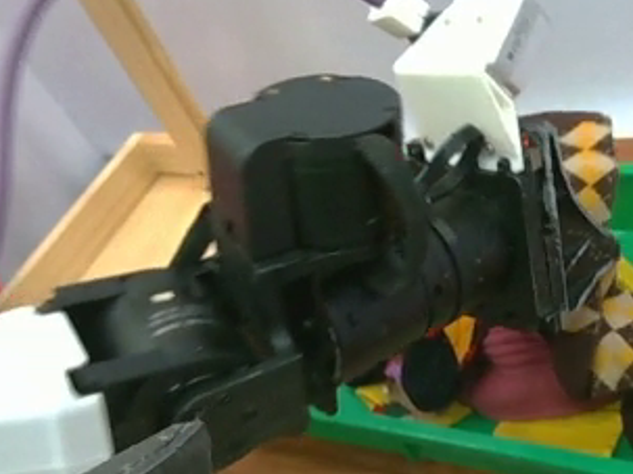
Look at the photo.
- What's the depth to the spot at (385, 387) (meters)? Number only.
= 0.588
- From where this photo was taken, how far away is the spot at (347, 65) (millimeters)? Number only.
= 794
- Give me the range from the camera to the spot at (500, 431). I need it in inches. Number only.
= 20.8
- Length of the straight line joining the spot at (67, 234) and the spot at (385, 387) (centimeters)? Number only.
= 40.9
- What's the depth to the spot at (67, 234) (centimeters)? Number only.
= 85.6
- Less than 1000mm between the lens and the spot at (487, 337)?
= yes
